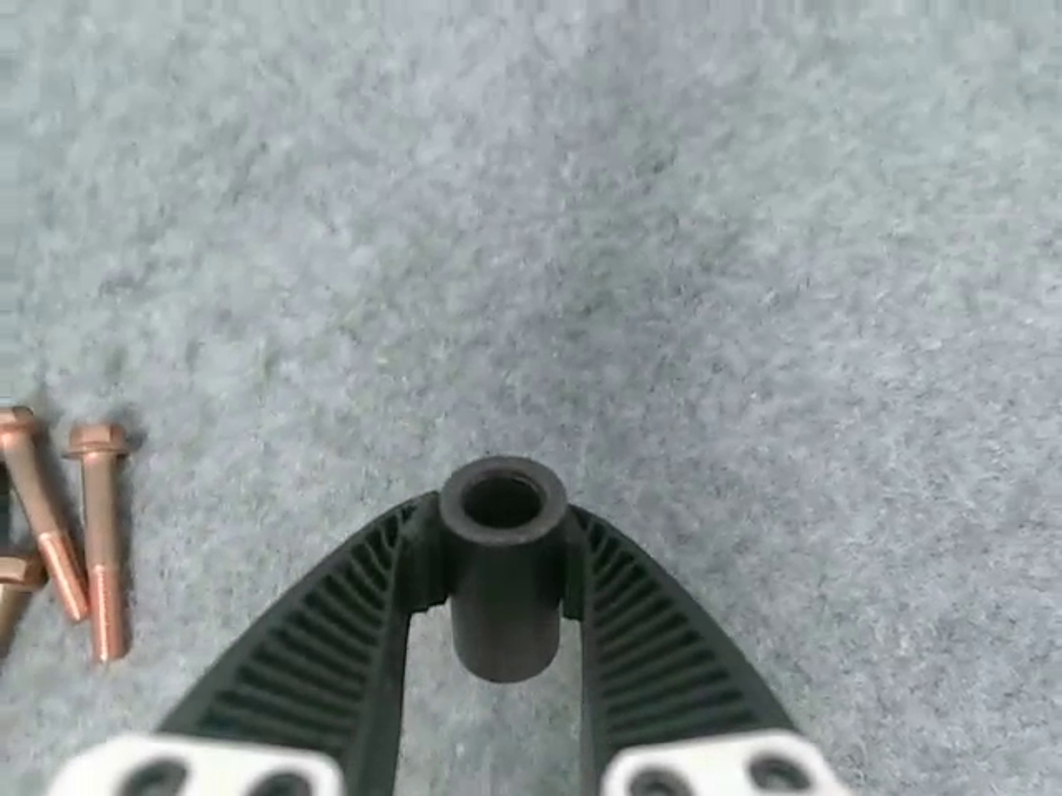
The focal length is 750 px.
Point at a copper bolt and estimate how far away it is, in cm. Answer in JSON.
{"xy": [97, 443], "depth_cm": 24.1}
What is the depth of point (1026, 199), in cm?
24.1
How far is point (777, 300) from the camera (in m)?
0.242
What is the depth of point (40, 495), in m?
0.246
